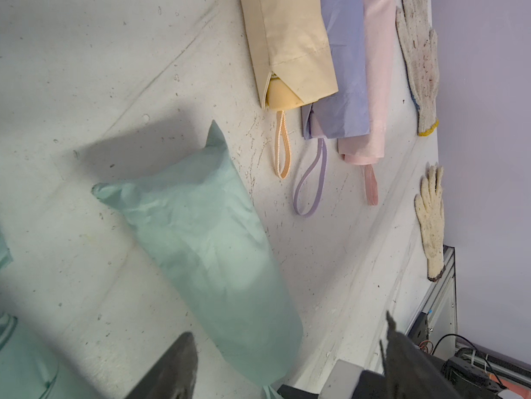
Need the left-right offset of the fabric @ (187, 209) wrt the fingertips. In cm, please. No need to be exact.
left 6

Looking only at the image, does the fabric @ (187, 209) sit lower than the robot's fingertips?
no

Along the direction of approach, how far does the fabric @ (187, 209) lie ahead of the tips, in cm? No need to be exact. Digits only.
8

